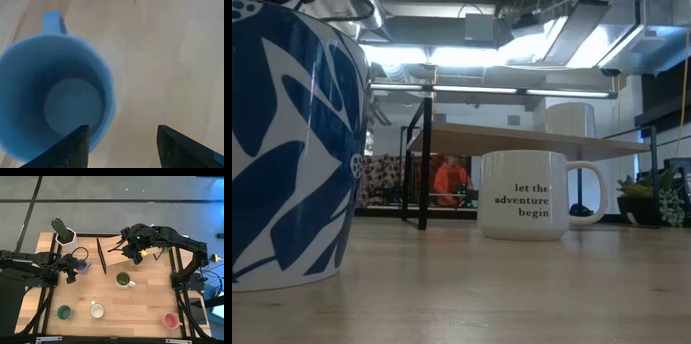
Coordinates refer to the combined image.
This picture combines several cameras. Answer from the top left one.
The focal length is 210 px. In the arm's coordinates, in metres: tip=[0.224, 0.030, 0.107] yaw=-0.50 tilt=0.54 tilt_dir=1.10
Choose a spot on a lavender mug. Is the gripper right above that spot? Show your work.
Lavender mug: pixel (49, 93)
Where the gripper would land: (114, 134)
Error right in the picture ≈ -0.073 m
Error up in the picture ≈ 0.046 m
Picture right, in the arm's axes = (cos(yaw), sin(yaw)) = (cos(-0.50), sin(-0.50)) = (0.878, -0.479)
Picture up, in the arm's axes = (-sin(yaw), cos(yaw)) = (0.479, 0.878)
Move = error right × picture right + error up × picture up = -0.073 × (0.878, -0.479) + 0.046 × (0.479, 0.878) = (-0.042, 0.075) m
Goal = tip + move = (0.224, 0.030) + (-0.042, 0.075) = (0.182, 0.105) m
Length of the move = √((-0.042)² + 0.075²) = 0.086 m
Lined up (within 0.02 m)? 0.086 ≥ 0.02, so no
